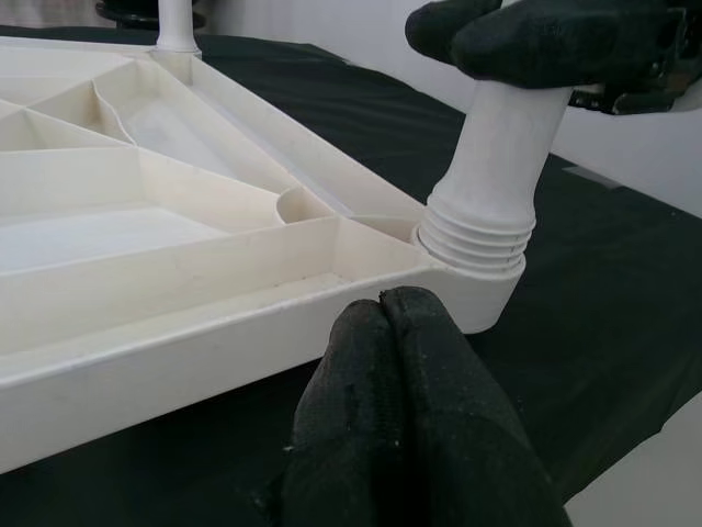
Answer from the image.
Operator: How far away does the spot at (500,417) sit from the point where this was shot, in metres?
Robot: Roughly 0.061 m
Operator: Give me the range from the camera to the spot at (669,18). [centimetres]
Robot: Roughly 14.1 cm
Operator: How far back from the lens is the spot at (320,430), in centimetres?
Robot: Roughly 6.2 cm
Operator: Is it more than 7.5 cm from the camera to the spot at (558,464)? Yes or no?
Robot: Yes
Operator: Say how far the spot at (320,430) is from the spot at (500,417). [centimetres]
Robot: Roughly 2.5 cm
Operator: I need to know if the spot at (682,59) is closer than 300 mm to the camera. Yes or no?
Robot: Yes
